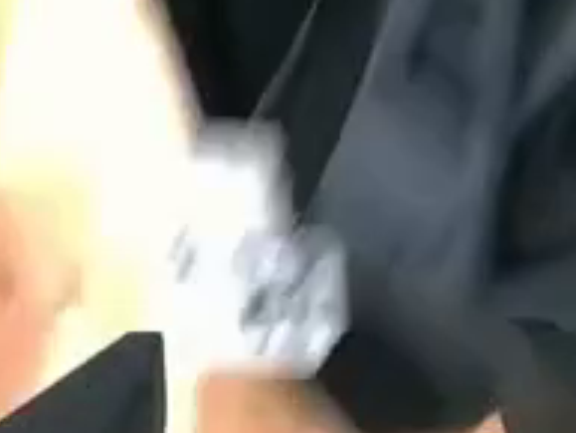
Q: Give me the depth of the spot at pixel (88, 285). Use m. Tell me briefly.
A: Measured from the camera, the spot at pixel (88, 285) is 0.33 m away.
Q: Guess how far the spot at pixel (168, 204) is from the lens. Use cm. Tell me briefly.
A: The spot at pixel (168, 204) has a depth from the camera of 35 cm.
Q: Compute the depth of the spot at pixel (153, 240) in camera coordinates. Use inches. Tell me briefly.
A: The estimated depth of the spot at pixel (153, 240) from the camera is 14 in.
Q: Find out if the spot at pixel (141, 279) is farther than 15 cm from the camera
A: yes
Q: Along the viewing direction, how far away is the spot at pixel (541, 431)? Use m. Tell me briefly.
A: Relative to the camera, the spot at pixel (541, 431) sits at a depth of 0.09 m.
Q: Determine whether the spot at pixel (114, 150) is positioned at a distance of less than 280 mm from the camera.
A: no
